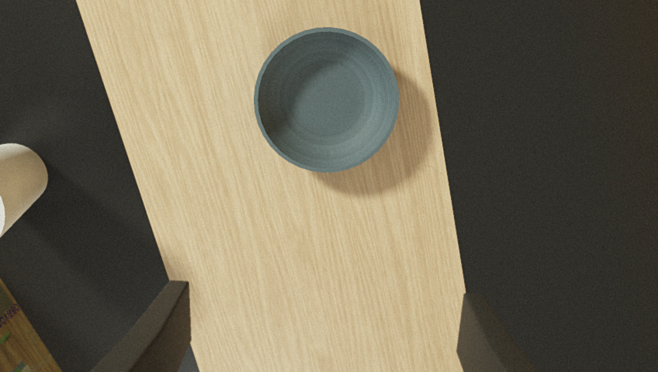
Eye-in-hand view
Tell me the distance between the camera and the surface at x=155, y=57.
41.1 cm
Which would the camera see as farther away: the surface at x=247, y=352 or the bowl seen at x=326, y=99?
the surface at x=247, y=352
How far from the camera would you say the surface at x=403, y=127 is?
42.9 cm
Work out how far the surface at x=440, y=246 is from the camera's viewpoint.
45.8 cm
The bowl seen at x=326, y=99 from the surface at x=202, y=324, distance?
22.1 cm
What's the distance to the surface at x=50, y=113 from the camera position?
42.3 cm
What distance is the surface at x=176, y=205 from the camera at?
44.5 cm
